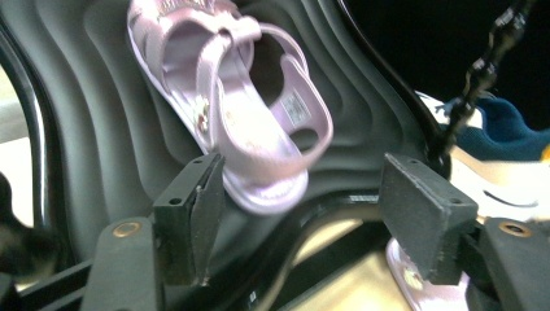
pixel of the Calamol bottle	can't see any Calamol bottle
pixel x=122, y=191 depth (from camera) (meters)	0.159
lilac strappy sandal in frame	yes
